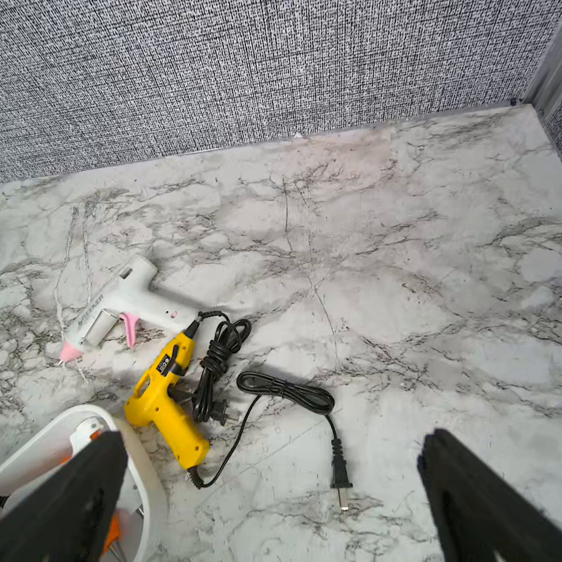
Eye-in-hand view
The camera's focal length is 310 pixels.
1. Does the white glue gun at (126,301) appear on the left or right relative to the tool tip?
Left
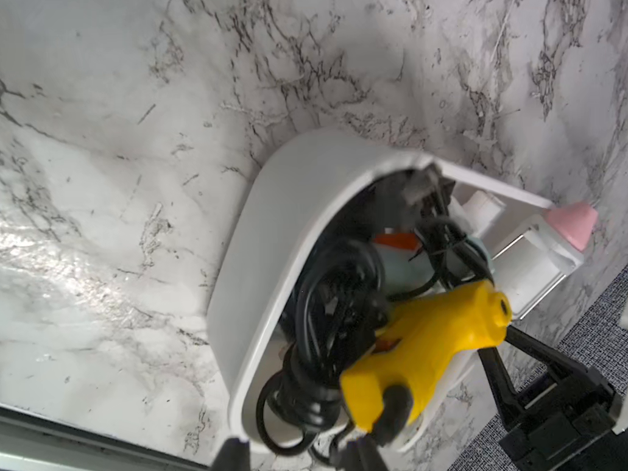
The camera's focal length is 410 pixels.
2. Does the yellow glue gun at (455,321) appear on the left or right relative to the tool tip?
Right
